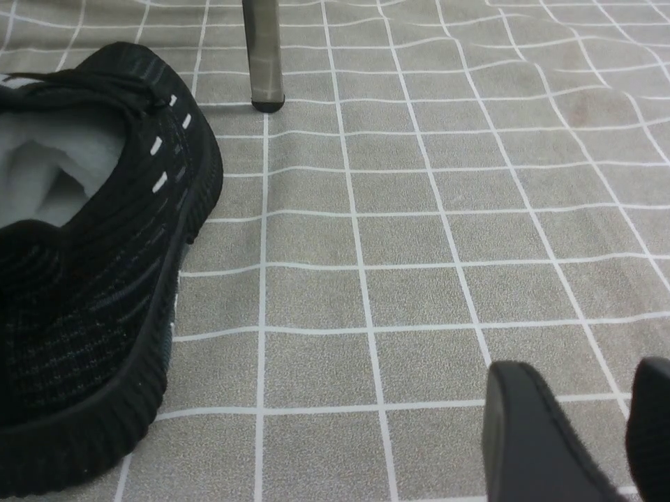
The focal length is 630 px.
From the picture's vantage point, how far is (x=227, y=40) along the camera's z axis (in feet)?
1.70

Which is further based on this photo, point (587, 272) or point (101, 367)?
point (587, 272)

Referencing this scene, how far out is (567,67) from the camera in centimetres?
48.6

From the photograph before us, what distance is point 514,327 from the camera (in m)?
0.29

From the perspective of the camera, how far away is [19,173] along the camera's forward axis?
0.867 ft

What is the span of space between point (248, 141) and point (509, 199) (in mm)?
166

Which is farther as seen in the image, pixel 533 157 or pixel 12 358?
pixel 533 157

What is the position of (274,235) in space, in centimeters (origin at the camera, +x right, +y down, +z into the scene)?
(-3.2, -0.8, 33.9)

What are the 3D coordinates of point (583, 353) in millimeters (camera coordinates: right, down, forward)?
(110, 46, 281)

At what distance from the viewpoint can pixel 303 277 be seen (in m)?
0.32

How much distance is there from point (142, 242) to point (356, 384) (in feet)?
0.35

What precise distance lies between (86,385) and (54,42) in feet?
1.29

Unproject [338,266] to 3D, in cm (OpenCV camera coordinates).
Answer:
(0.2, 0.8, 32.1)

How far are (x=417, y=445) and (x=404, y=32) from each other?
38.2 centimetres

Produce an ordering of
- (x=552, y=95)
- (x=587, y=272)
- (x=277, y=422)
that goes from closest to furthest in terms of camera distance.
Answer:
(x=277, y=422)
(x=587, y=272)
(x=552, y=95)

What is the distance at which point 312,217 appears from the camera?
0.35m

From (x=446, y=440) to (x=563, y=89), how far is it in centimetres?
31.2

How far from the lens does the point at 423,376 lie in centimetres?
27.0

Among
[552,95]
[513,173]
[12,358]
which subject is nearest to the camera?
[12,358]

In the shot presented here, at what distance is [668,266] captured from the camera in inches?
12.83

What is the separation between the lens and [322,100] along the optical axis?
0.45 meters

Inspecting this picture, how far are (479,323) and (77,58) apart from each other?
38.3 centimetres
